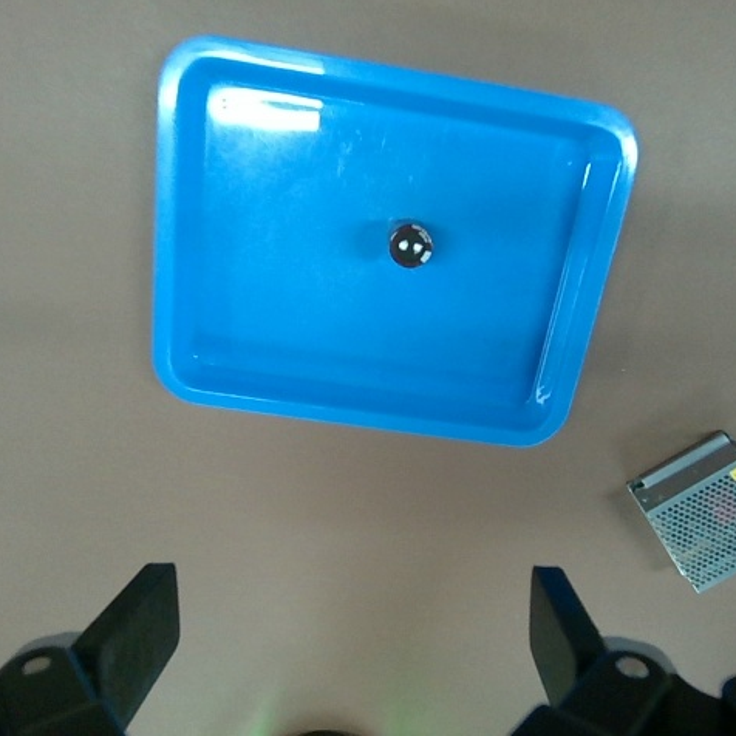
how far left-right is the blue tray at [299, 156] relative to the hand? Left by 59 mm.
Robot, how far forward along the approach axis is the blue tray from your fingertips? 297 mm.
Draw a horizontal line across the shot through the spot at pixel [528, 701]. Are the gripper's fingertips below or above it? Above.
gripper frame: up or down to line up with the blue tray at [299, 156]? Up.
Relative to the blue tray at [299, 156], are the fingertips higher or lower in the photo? Lower.
